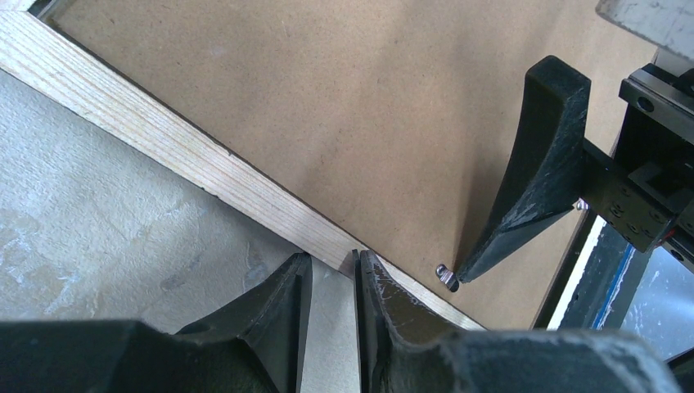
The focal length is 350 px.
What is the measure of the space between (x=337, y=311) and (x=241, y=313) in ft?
0.316

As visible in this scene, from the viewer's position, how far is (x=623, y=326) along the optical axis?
35.7 cm

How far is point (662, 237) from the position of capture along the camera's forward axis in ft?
0.489

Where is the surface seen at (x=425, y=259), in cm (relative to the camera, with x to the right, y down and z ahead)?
(3.9, 3.1, 18.7)

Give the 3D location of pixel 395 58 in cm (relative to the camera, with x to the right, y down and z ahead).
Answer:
(2.0, -6.4, 16.0)

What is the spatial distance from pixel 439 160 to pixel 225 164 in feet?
0.350

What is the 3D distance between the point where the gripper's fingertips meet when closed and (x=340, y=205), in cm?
2.4

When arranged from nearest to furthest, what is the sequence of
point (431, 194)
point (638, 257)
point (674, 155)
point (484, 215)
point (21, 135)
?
point (21, 135) → point (674, 155) → point (431, 194) → point (484, 215) → point (638, 257)

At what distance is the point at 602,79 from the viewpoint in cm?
23.6

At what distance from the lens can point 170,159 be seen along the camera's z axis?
0.383 ft

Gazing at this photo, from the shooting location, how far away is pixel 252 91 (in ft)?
0.426

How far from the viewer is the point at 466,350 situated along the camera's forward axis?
0.032 m

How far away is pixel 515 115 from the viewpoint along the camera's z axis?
20.7cm

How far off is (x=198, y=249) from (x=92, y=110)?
57 millimetres

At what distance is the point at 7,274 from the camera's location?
10.5 centimetres

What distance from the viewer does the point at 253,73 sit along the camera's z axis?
0.423ft

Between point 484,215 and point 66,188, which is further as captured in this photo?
point 484,215

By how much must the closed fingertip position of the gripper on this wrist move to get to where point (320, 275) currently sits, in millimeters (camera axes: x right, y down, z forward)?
(-7, 10, 16)

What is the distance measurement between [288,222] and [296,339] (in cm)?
5.1

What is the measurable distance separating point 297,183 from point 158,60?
6.4 cm

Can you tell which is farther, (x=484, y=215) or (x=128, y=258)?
(x=484, y=215)

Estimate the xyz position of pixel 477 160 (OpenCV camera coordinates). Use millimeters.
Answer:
(70, -22, 196)

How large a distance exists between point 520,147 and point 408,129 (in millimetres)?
50

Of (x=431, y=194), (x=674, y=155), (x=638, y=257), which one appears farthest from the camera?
(x=638, y=257)

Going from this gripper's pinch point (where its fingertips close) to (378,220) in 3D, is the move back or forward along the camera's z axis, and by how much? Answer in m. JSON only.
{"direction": "forward", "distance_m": 0.020}

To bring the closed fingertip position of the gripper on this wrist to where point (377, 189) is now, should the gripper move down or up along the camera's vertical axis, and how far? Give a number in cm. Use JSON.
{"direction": "up", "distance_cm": 3.0}
